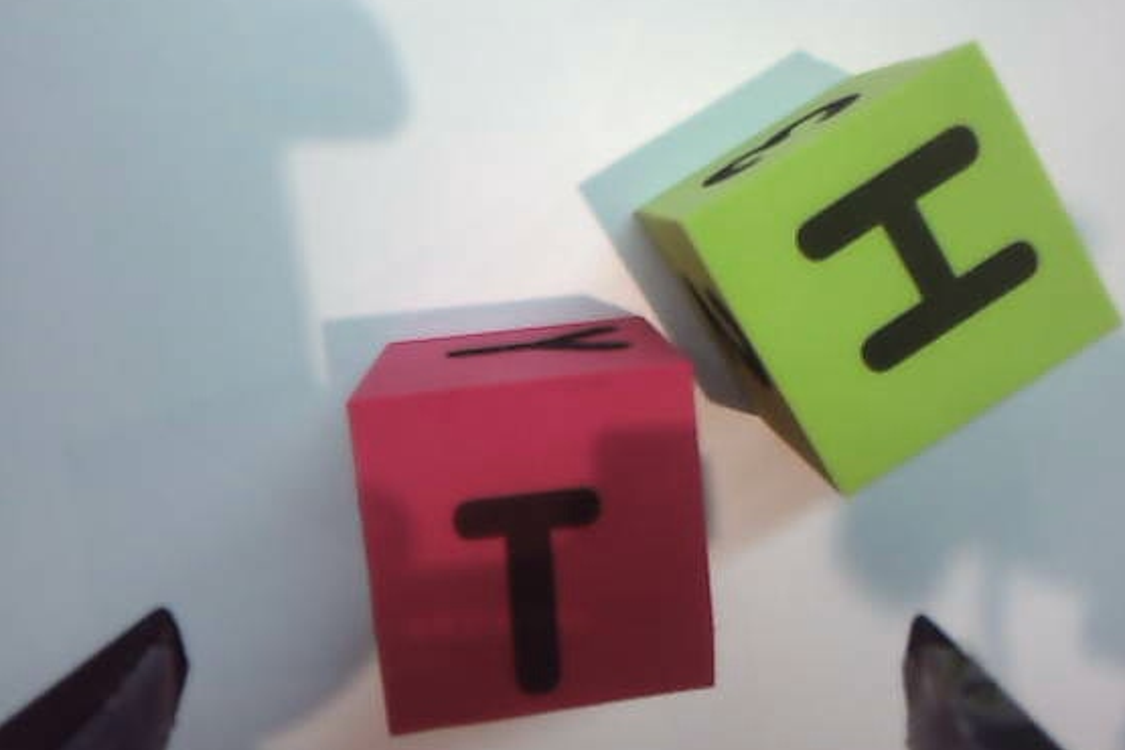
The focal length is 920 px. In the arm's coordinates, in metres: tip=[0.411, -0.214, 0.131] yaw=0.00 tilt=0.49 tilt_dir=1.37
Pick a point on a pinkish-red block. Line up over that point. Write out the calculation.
Pinkish-red block: at (528, 475)
Going straight down, the gripper lands at: (536, 532)
Offset right in the picture ≈ -0.002 m
Offset up in the picture ≈ 0.008 m
Picture right, in the arm's axes = (cos(yaw), sin(yaw)) = (cos(0.00), sin(0.00)) = (1.000, 0.000)
Picture up, in the arm's axes = (-sin(yaw), cos(yaw)) = (0.000, 1.000)
Move = offset right * picture right + offset up * picture up = -0.002 * (1.000, 0.000) + 0.008 * (0.000, 1.000) = (-0.002, 0.008) m
Goal = tip + move = (0.411, -0.214) + (-0.002, 0.008) = (0.409, -0.206) m
Length of the move = sqrt((-0.002)^2 + 0.008^2) = 0.008 m
Lined up to begin with (within 0.02 m)? 0.008 < 0.02, so yes
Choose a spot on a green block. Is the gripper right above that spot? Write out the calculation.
Green block: at (884, 262)
Going straight down, the gripper lands at: (536, 532)
Offset right in the picture ≈ 0.050 m
Offset up in the picture ≈ 0.040 m
Picture right, in the arm's axes = (cos(yaw), sin(yaw)) = (cos(0.00), sin(0.00)) = (1.000, 0.000)
Picture up, in the arm's axes = (-sin(yaw), cos(yaw)) = (0.000, 1.000)
Move = offset right * picture right + offset up * picture up = 0.050 * (1.000, 0.000) + 0.040 * (0.000, 1.000) = (0.050, 0.040) m
Goal = tip + move = (0.411, -0.214) + (0.050, 0.040) = (0.461, -0.174) m
Length of the move = sqrt(0.050^2 + 0.040^2) = 0.064 m
Lined up (within 0.02 m)? 0.064 >= 0.02, so no
